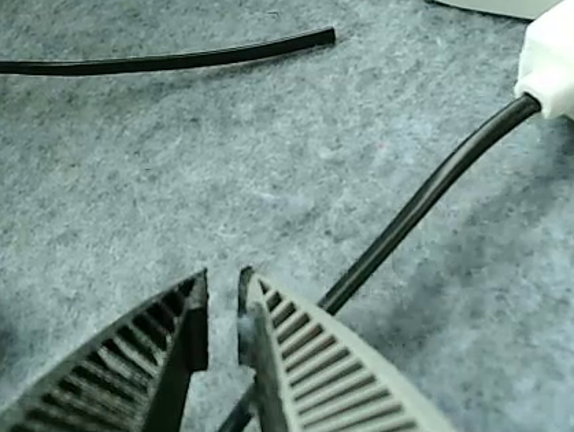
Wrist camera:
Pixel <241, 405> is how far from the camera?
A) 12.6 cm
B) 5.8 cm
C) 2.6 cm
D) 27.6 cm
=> A
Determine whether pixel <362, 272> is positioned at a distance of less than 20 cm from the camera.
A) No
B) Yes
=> B
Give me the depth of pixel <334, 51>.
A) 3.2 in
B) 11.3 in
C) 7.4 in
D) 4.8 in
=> C
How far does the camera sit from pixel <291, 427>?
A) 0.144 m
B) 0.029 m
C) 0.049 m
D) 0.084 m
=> D
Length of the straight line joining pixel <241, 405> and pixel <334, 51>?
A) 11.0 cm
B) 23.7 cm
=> A
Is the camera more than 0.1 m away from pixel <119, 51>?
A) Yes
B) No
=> A
